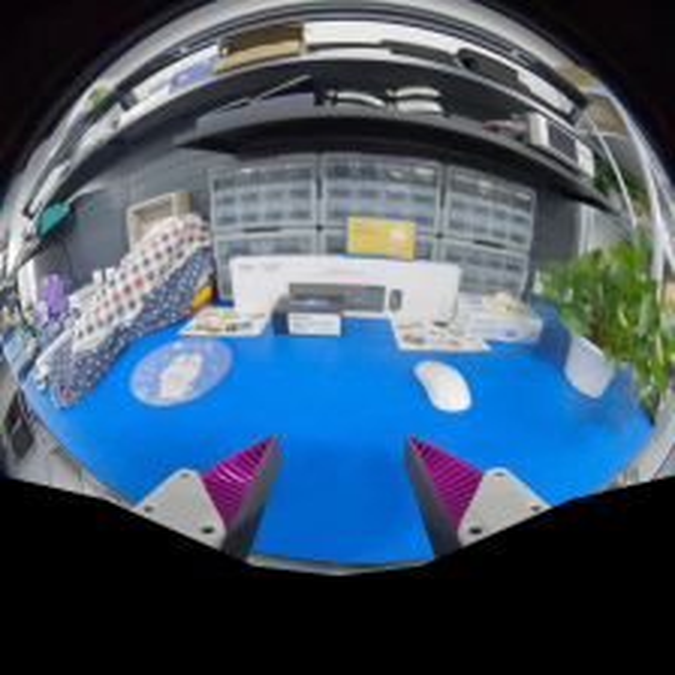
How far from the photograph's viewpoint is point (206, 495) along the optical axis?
0.079 meters

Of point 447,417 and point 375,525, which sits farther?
point 447,417

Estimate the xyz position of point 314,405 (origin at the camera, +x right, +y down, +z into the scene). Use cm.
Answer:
(-3.3, 9.7, 36.4)

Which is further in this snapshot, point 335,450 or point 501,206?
point 501,206

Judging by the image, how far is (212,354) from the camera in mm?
463

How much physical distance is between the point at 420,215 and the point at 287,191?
0.313 meters

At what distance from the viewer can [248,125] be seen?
355 millimetres

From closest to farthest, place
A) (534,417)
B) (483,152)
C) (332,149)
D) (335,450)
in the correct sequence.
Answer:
(335,450) → (534,417) → (483,152) → (332,149)

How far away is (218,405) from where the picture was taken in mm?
352

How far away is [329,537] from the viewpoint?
0.196m

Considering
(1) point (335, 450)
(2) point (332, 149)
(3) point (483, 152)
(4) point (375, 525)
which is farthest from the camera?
(2) point (332, 149)

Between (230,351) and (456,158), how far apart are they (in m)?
0.790

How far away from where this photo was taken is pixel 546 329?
0.589 m

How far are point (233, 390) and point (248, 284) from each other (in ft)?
0.968

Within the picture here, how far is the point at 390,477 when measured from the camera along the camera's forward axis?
0.260 meters

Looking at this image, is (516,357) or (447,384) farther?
(516,357)

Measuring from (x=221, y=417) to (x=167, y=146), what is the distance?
939 mm

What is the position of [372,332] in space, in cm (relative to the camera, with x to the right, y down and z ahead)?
(7.1, -0.8, 55.1)

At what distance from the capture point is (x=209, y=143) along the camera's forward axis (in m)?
0.436

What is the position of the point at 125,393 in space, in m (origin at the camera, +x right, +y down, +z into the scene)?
(-0.381, 0.101, 0.345)

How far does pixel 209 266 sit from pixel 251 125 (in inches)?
15.37

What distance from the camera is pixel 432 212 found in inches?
21.23

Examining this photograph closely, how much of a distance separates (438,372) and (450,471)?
304mm
